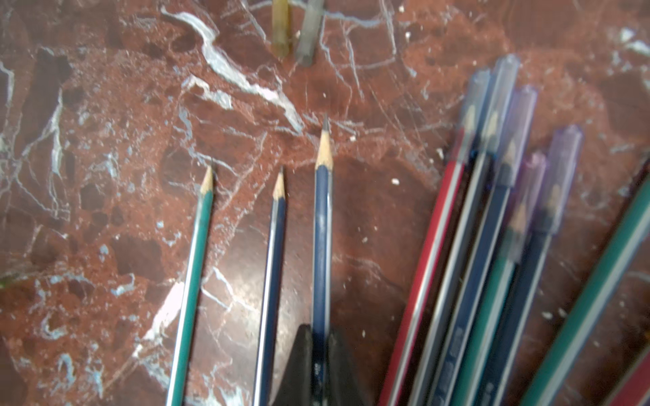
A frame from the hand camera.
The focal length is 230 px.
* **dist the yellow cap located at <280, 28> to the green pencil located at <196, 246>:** 0.123 metres
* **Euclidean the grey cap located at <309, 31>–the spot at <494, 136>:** 0.110 metres
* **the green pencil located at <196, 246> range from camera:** 0.120 metres
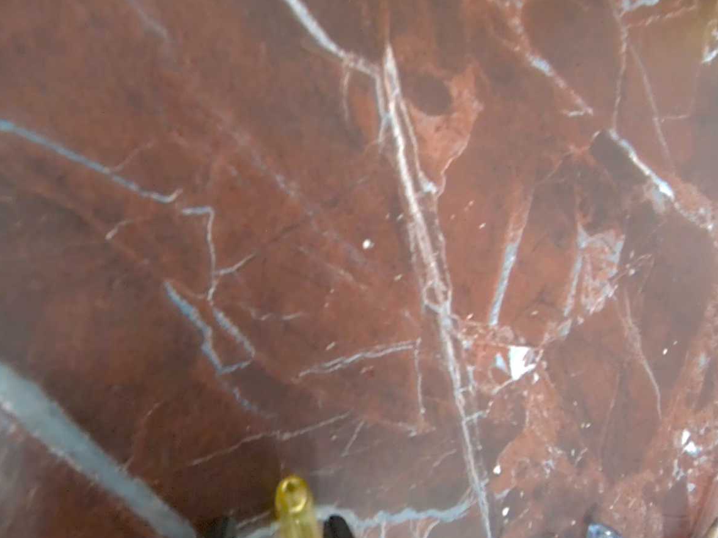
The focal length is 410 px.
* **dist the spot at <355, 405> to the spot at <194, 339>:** 0.045 metres
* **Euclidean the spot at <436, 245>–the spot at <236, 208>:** 0.055 metres
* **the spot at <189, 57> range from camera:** 0.079 metres
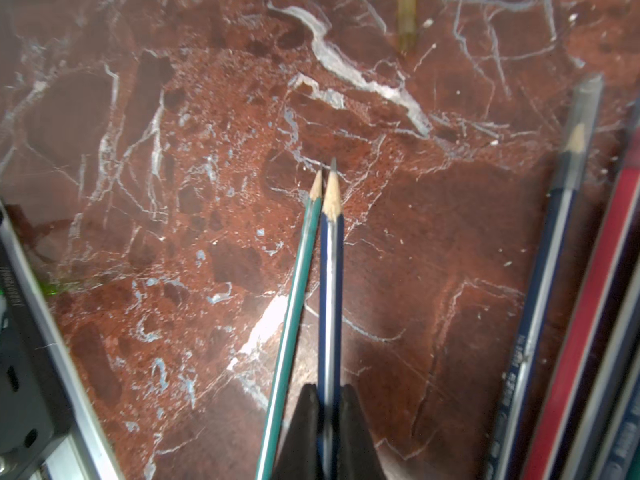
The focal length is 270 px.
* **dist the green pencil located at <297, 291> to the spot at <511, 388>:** 0.092 metres
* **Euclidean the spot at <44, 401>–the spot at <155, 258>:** 0.094 metres
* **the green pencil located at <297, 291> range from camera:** 0.128 metres
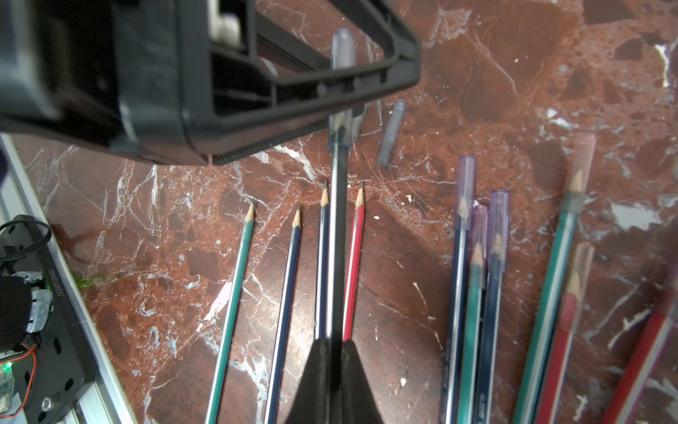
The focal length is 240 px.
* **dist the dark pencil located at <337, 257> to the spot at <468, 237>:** 0.106 metres
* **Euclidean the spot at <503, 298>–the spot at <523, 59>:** 0.151 metres
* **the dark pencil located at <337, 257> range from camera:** 0.081 metres
